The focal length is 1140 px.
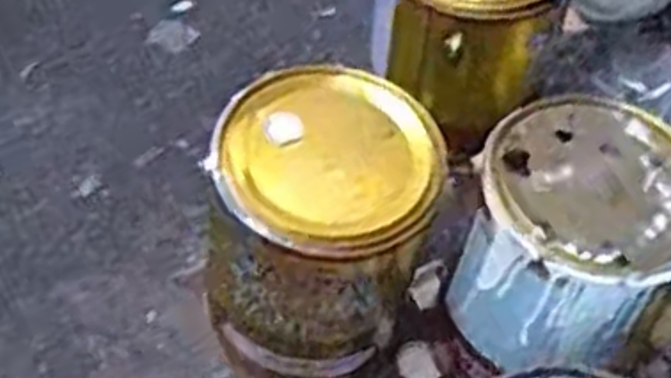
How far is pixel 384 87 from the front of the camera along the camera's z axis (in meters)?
0.82

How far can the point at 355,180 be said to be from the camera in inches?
31.33

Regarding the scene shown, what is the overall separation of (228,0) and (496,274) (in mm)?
507

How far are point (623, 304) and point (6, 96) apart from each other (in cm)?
62.3

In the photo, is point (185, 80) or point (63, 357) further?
point (185, 80)

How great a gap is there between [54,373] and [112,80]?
33.4 centimetres

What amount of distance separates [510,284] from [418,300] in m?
0.21

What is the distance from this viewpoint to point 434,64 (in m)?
0.96

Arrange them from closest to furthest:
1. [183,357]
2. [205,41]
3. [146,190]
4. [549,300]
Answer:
[549,300], [183,357], [146,190], [205,41]

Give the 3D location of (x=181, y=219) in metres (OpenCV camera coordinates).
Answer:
(-0.135, 0.027, 1.001)

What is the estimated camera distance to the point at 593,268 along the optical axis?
763 millimetres

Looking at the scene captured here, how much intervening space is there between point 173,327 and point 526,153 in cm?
31.5

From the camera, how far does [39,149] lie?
1060mm

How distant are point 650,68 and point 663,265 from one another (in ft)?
1.33

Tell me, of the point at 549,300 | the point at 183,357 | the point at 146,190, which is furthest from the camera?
the point at 146,190

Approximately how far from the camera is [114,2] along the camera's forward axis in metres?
1.18

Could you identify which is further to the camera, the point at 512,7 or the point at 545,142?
the point at 512,7

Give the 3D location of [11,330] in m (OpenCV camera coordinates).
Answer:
(-0.266, 0.117, 0.933)

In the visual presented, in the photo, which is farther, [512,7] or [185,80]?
[185,80]

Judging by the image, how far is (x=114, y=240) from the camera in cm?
99.4

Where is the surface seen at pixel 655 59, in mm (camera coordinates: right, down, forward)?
(309, -125, 1115)

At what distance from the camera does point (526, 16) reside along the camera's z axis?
0.93 metres

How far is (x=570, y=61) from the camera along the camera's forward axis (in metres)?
1.17
